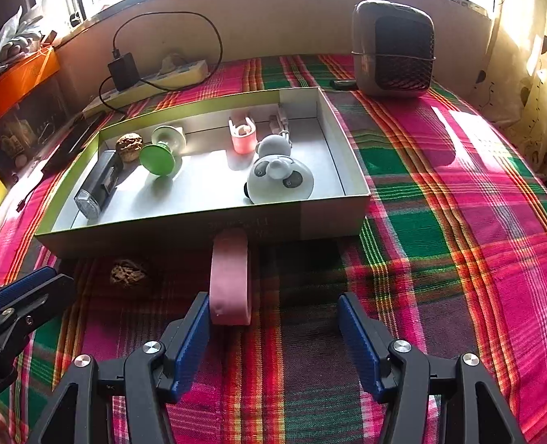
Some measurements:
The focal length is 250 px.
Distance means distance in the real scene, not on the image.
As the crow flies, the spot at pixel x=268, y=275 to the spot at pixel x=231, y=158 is 113 millimeters.
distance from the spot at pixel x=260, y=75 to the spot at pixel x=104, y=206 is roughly 306 millimeters
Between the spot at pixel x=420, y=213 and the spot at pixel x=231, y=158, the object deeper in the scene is the spot at pixel x=231, y=158.
